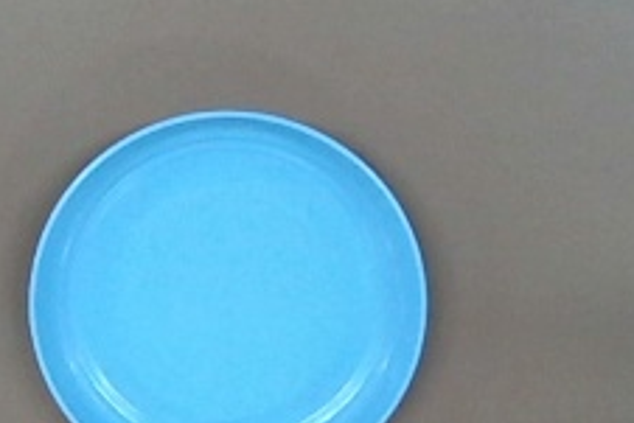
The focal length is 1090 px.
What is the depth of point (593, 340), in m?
0.566
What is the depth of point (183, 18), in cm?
53.9
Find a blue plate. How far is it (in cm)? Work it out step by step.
Position in the image: (231, 278)
Edge pixels: (32, 303), (425, 303)
Size in pixels = 425 − 32 = 393 px
Actual size ≈ 19.9 cm
Depth = focal length × actual size / size in pixels = 1090 × 19.9 / 393 = 55.2 cm
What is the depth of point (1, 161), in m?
0.557
